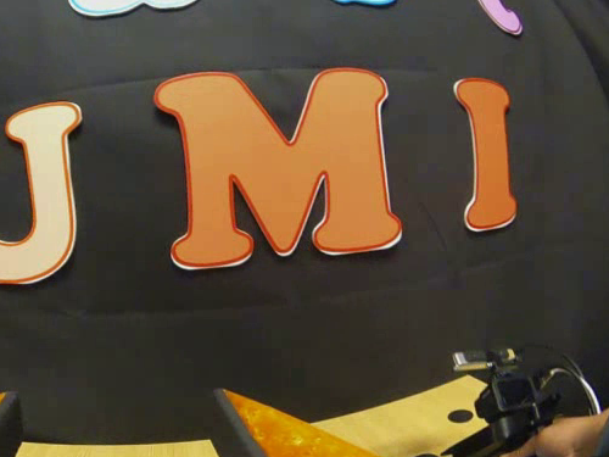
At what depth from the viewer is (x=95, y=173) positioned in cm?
51.6

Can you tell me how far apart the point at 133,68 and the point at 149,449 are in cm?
75.3

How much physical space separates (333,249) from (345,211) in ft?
0.22

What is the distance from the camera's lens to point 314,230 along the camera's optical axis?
0.61 meters

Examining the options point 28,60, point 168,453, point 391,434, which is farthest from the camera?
point 391,434

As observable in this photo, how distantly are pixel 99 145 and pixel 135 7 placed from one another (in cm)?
28.8

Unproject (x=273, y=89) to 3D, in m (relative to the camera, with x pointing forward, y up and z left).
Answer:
(0.576, 0.240, 0.032)

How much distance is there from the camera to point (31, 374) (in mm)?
512

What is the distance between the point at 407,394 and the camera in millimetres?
767

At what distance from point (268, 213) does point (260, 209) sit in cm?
1.5

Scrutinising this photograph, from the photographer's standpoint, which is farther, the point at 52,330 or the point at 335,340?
the point at 335,340

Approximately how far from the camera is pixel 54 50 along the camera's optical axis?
48.3 centimetres

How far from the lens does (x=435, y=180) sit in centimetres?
63.1

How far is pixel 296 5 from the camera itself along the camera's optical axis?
1.928ft

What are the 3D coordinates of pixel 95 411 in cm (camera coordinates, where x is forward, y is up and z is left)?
(55.8, -38.5, 33.6)

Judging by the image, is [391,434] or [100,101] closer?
[100,101]

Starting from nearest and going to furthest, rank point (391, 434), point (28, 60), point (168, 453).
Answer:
point (28, 60), point (168, 453), point (391, 434)

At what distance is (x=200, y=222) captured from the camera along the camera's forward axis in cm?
56.0

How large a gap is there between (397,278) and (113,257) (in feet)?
1.59

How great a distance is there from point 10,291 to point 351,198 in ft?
1.93

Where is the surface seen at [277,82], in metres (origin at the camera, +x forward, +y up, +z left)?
(0.578, 0.254, 0.025)

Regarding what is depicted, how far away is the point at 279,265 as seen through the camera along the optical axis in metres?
0.61

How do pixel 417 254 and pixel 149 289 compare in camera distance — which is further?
pixel 417 254
